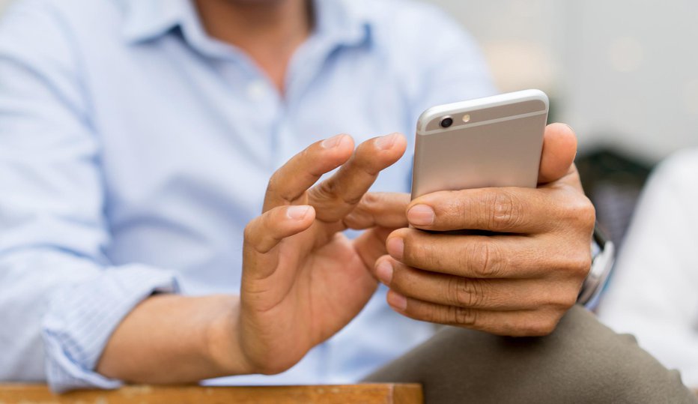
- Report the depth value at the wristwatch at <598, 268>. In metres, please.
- 0.56 m
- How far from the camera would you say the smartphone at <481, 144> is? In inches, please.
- 19 in
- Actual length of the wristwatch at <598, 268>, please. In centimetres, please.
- 4 cm
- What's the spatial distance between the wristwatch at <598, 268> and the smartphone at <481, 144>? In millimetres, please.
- 116 mm
